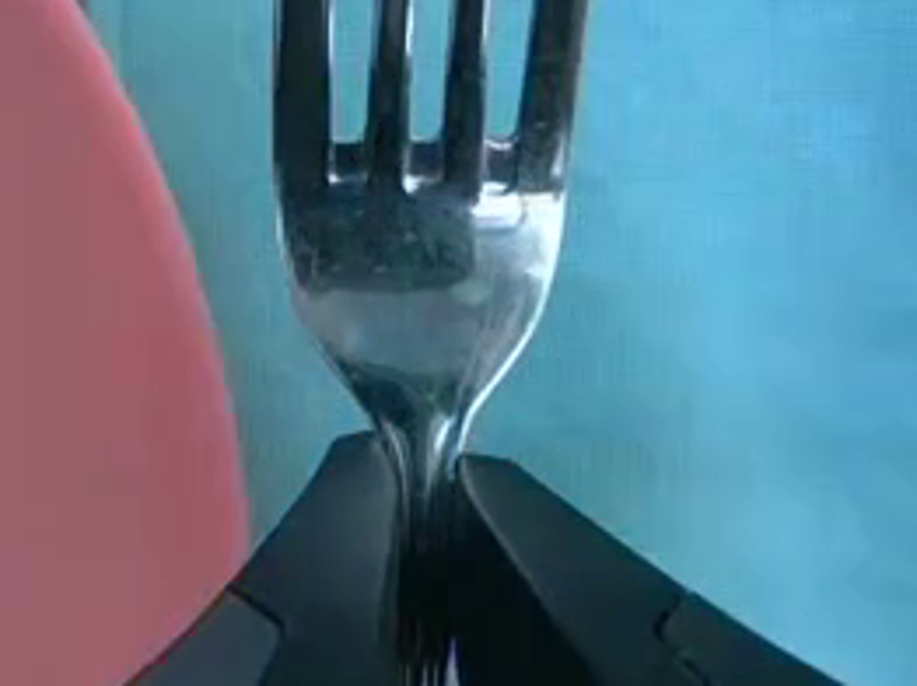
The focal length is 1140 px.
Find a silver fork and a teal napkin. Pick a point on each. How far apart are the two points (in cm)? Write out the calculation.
Silver fork: pixel (421, 218), depth ≈ 10.5 cm
Teal napkin: pixel (733, 404), depth ≈ 14.6 cm
Gap across the image ≈ 4.8 cm
Depth gap = 14.6 - 10.5 = 4.1 cm
Straight-line distance = √(gap across the image² + depth gap²) = √(4.8² + 4.1²) = 6.3 cm
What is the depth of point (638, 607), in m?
0.07
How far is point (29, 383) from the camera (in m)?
0.14
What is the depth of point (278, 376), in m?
0.14
